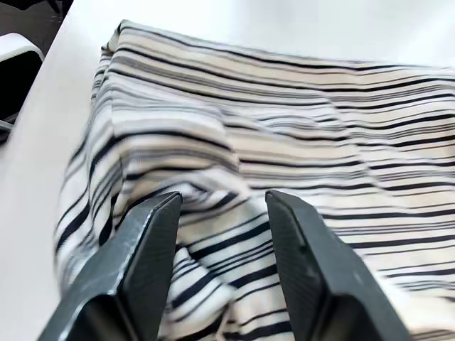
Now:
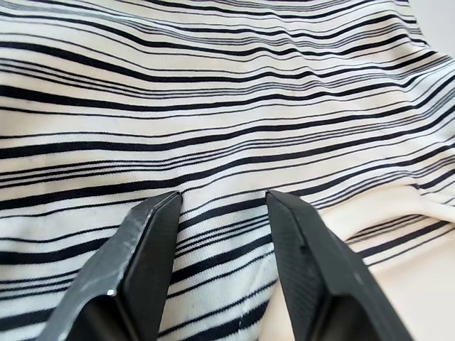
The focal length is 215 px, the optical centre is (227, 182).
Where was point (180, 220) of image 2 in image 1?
on the gripper
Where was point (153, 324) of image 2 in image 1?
on the gripper
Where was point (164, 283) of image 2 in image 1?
on the gripper
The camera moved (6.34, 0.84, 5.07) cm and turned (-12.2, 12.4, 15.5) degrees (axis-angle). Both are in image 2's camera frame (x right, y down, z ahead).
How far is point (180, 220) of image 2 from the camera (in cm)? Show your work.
Match in image 1: it moves with the camera, so can't triangulate
Estimated depth ≈ 9.3 cm
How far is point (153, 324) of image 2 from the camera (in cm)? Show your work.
Match in image 1: it moves with the camera, so can't triangulate
Estimated depth ≈ 6.5 cm
